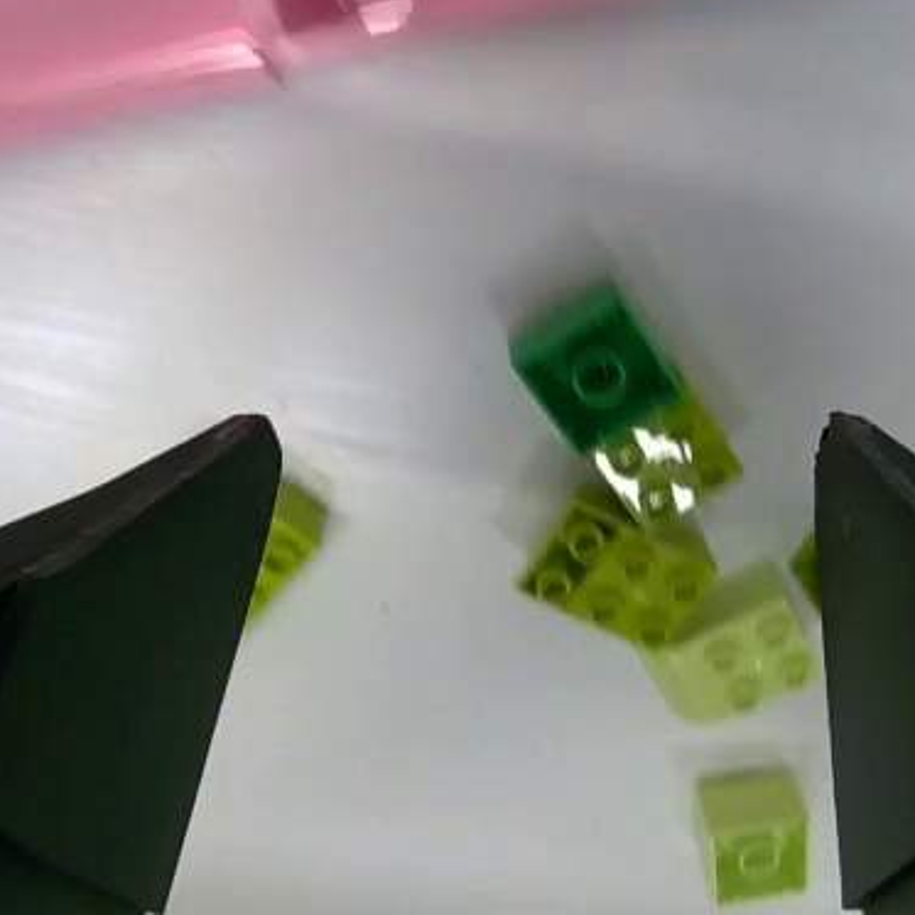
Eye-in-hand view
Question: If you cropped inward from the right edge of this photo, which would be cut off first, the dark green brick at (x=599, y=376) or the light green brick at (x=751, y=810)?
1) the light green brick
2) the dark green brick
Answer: 1)

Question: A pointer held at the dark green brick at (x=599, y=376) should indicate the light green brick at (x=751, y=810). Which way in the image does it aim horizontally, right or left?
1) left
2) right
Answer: 2)

